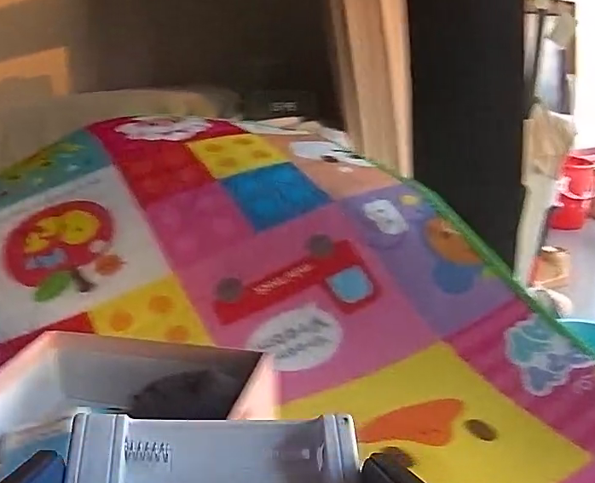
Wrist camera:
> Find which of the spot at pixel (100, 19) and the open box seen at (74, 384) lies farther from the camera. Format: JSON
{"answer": "spot at pixel (100, 19)"}
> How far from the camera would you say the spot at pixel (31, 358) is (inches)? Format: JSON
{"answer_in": 18.6}
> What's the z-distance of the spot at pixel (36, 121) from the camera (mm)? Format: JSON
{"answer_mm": 1337}
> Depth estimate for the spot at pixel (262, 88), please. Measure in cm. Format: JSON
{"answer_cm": 143.9}
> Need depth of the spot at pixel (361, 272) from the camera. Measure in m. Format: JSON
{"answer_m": 0.644}
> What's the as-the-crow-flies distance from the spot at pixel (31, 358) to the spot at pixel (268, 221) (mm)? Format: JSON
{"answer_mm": 300}
